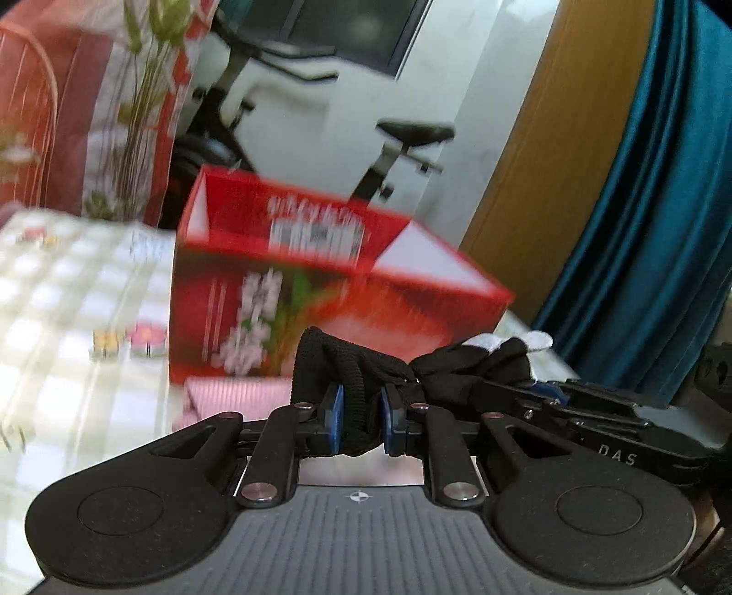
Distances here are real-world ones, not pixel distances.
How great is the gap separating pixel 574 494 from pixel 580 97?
95.5 centimetres

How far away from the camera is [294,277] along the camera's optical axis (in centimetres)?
22.6

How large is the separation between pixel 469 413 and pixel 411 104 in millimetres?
1307

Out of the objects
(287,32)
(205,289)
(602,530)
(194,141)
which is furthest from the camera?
(287,32)

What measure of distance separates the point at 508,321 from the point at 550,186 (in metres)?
0.394

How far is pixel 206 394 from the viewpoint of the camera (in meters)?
0.204

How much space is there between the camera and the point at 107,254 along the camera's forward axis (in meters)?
0.350

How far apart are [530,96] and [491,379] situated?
0.815 m

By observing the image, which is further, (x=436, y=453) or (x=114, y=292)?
(x=114, y=292)

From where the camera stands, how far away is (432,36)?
3.307 ft

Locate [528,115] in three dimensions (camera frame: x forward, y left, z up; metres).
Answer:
(0.668, -0.412, 0.476)

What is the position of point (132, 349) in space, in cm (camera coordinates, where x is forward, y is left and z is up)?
(25.4, 20.2, -3.5)

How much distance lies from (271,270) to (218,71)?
1.090m

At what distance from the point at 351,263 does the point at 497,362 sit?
119 mm

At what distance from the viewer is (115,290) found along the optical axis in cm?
30.6

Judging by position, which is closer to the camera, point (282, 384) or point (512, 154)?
point (282, 384)

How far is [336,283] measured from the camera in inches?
9.47

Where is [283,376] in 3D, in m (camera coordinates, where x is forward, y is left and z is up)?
(0.272, 0.063, -0.055)

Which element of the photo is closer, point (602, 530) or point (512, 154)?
point (602, 530)

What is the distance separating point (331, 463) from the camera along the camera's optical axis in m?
0.235

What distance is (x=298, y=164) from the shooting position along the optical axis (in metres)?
1.241

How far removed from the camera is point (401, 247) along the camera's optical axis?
1.596 feet

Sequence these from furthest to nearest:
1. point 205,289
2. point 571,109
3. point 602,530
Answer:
point 571,109 > point 205,289 > point 602,530
